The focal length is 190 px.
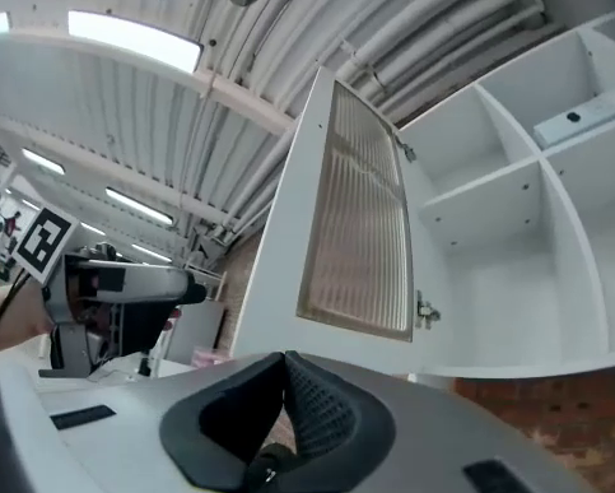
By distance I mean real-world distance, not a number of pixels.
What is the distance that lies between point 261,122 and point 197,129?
0.864 metres

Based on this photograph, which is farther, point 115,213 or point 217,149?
point 115,213

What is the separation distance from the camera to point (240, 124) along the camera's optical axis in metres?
1.649

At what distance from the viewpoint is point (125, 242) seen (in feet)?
10.820

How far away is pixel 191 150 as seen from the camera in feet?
6.483

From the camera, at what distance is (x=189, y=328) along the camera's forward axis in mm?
2050

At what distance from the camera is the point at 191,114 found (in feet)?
5.106

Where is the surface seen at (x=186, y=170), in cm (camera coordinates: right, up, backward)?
(-166.3, 109.7, -228.7)

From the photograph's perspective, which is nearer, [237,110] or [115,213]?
[237,110]

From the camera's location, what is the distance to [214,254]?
3788mm

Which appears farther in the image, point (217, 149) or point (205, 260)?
point (205, 260)

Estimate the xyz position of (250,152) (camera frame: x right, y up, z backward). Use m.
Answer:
(-0.610, 1.048, -1.947)

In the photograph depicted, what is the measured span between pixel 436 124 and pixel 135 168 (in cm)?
375.7

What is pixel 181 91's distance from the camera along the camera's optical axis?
131.2cm

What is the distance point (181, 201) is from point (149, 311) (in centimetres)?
334.9

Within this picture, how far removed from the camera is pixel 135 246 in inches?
134.69

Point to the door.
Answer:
(350, 233)

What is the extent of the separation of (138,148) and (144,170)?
1.602 ft
